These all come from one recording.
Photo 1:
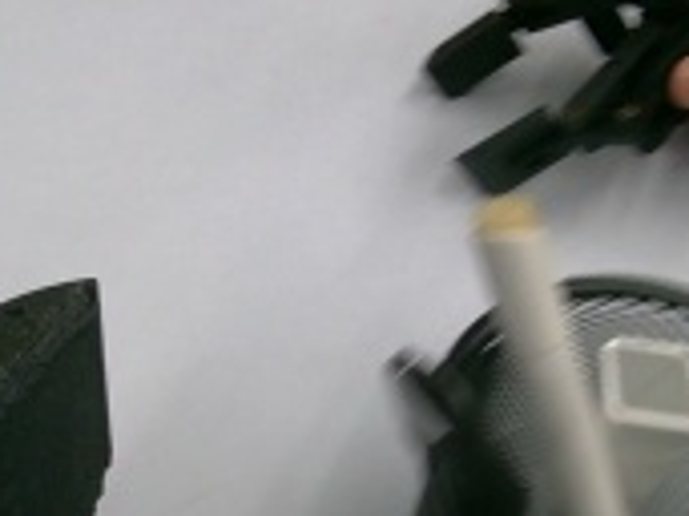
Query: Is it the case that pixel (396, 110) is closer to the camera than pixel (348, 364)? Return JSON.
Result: {"estimate": false}
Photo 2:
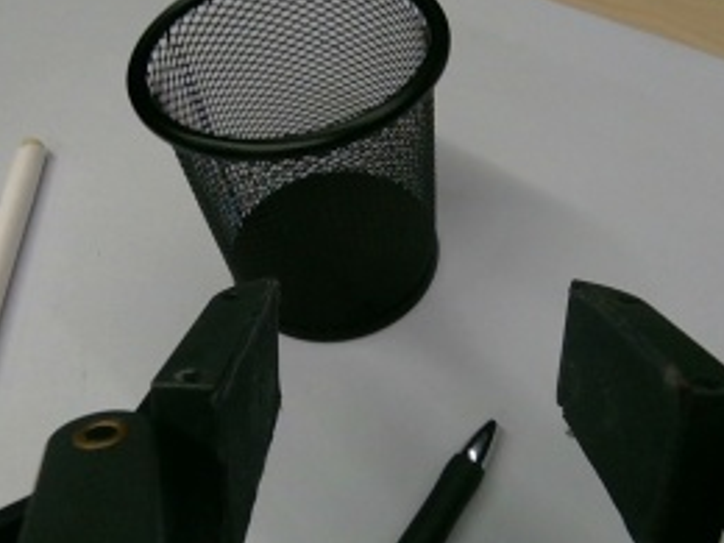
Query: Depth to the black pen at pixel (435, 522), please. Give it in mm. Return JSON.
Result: {"estimate_mm": 176}
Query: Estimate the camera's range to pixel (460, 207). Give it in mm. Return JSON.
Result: {"estimate_mm": 258}
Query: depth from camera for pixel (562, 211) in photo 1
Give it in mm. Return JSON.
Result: {"estimate_mm": 346}
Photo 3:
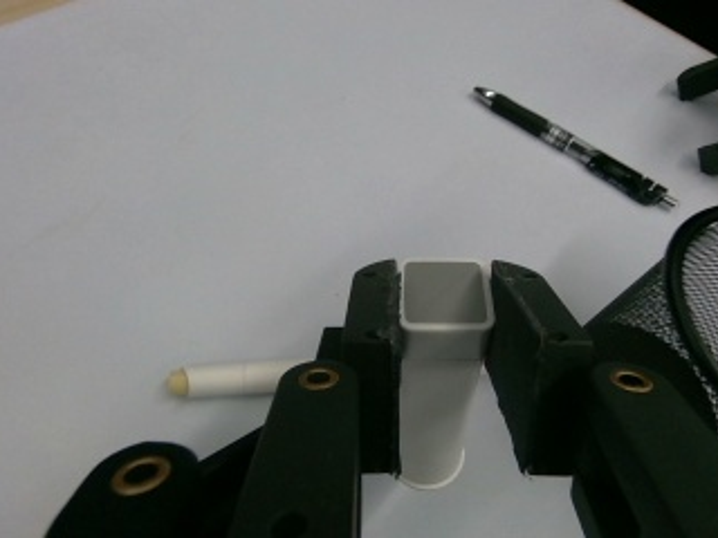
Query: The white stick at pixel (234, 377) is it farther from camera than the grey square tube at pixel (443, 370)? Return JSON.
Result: {"estimate": true}
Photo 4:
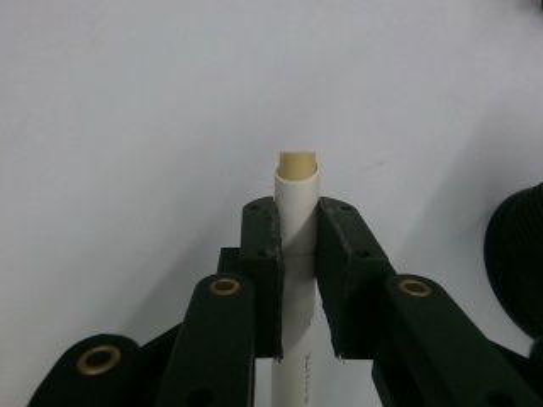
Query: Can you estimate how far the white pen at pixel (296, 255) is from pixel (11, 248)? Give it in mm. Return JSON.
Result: {"estimate_mm": 138}
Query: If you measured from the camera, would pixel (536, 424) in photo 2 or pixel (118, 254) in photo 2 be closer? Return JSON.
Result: {"estimate": "pixel (536, 424) in photo 2"}
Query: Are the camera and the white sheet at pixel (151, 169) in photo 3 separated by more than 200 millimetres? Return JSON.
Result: {"estimate": true}
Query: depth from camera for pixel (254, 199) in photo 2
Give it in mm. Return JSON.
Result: {"estimate_mm": 169}
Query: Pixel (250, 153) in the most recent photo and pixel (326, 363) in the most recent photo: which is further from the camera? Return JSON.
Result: {"estimate": "pixel (250, 153) in the most recent photo"}
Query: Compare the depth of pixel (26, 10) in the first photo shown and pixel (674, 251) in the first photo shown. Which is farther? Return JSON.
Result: {"estimate": "pixel (26, 10) in the first photo shown"}
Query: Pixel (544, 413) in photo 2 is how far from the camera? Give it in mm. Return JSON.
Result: {"estimate_mm": 202}
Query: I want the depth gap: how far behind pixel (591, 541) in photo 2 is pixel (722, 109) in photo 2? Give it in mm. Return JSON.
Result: {"estimate_mm": 99}
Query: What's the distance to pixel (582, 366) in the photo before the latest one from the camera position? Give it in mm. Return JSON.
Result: {"estimate_mm": 72}
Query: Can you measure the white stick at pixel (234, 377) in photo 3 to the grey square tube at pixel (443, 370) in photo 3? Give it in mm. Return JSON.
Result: {"estimate_mm": 114}
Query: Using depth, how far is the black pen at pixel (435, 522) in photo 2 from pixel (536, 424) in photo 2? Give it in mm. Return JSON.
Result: {"estimate_mm": 49}
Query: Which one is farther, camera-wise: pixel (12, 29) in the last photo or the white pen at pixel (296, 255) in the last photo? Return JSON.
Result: {"estimate": "pixel (12, 29) in the last photo"}
